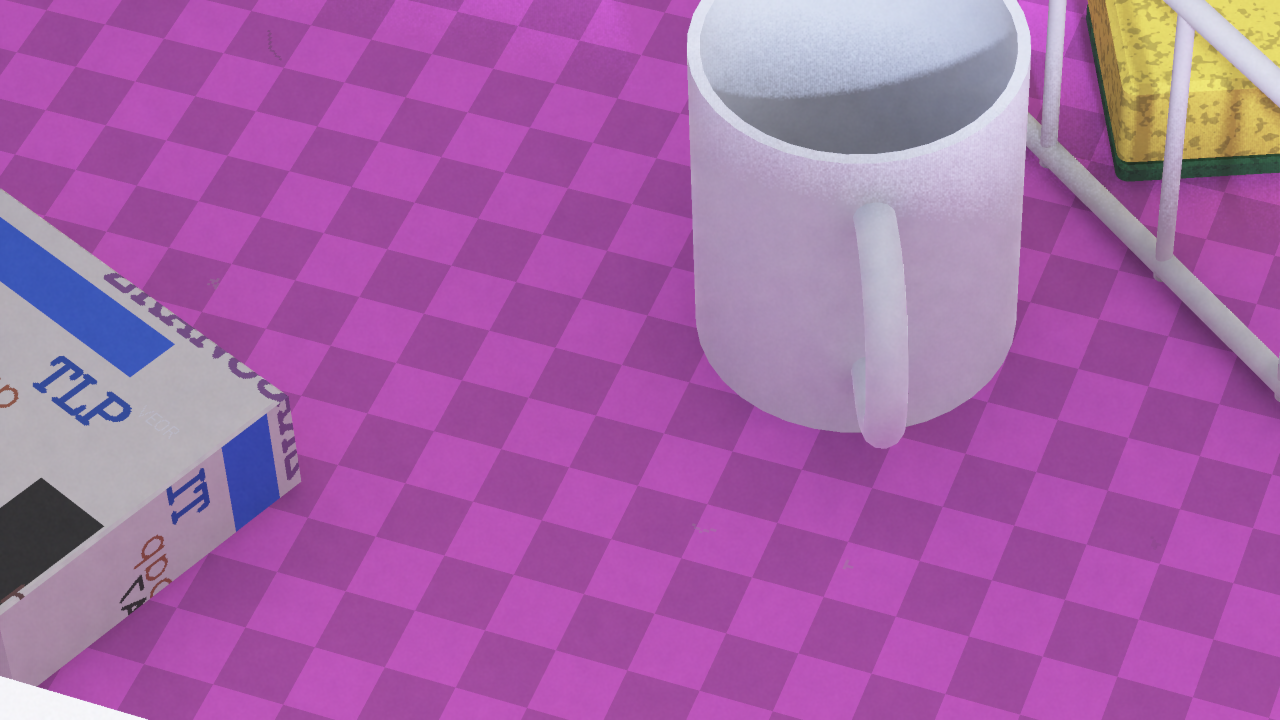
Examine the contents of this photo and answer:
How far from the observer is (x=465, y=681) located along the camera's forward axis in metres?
0.891

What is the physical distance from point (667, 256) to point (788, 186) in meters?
0.104

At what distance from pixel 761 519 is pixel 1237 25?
7.31 inches

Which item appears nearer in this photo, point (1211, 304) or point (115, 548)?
point (115, 548)

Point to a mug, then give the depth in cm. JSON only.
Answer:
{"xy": [857, 219], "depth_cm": 87.9}

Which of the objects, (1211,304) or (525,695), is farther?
(1211,304)

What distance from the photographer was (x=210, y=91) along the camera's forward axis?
1.029 meters

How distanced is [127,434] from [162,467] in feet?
0.046

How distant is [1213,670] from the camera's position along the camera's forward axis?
34.87 inches

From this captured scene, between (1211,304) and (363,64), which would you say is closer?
(1211,304)

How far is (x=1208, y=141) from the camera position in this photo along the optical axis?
0.984 metres

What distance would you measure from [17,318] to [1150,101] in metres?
0.288

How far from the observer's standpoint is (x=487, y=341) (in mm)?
964

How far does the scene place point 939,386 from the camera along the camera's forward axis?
934 mm

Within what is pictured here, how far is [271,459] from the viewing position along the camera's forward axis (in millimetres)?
918

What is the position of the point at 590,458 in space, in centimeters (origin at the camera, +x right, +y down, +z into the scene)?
(-1.2, 2.4, 93.6)

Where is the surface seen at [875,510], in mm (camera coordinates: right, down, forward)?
(56, 36, 922)

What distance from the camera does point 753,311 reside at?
0.921m
